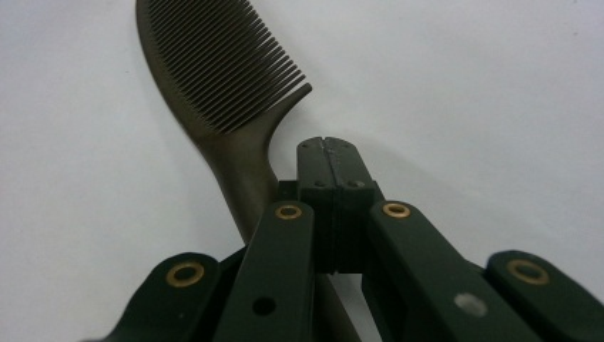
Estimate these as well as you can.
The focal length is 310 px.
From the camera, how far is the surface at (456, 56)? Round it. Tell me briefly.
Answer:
The depth is 12 cm.
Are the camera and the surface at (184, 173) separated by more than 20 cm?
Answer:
no
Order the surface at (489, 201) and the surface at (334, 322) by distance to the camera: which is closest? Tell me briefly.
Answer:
Closer: the surface at (334, 322)
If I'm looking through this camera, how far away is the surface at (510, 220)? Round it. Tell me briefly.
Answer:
Roughly 10 cm.
